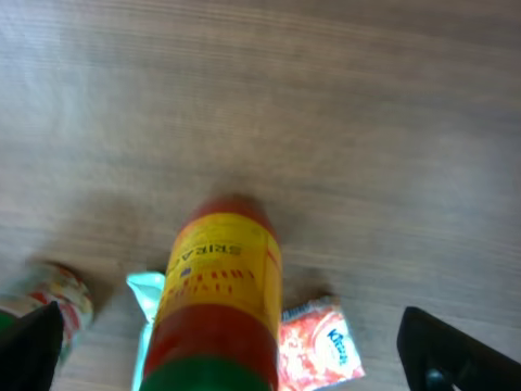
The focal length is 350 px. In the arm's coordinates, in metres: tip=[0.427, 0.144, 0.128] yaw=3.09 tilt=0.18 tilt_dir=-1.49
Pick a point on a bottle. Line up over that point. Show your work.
Bottle: pixel (216, 299)
Spot straight below the gripper: (233, 232)
Error right in the image: about -0.006 m
Error up in the image: about -0.009 m
Image right, in the arm's axes = (cos(yaw), sin(yaw)) = (cos(3.09), sin(3.09)) = (-0.999, 0.052)
Image up, in the arm's axes = (-sin(yaw), cos(yaw)) = (-0.052, -0.999)
Move = error right * image right + error up * image up = -0.006 * (-0.999, 0.052) + (-0.009) * (-0.052, -0.999) = (0.006, 0.009) m
Goal = tip + move = (0.427, 0.144) + (0.006, 0.009) = (0.433, 0.153) m
Length of the move = sqrt(0.006^2 + 0.009^2) = 0.011 m
Lined up to begin with (within 0.02 m)? 0.011 < 0.02, so yes
